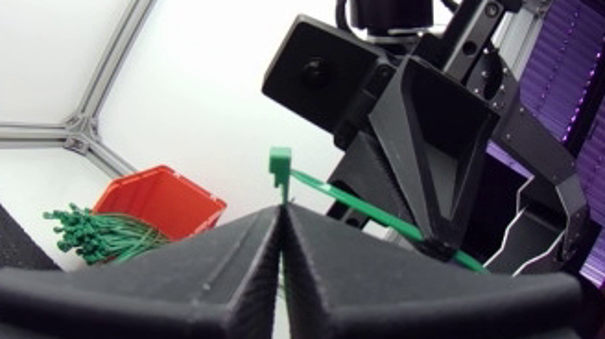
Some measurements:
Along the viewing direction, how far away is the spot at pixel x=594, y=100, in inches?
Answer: 82.9 inches
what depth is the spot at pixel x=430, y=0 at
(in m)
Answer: 0.253 metres
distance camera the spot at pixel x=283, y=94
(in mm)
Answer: 205 millimetres
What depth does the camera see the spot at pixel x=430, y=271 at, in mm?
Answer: 55 millimetres
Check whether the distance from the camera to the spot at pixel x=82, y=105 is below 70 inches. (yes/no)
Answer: yes
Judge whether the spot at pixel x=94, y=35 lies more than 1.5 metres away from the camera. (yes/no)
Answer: no
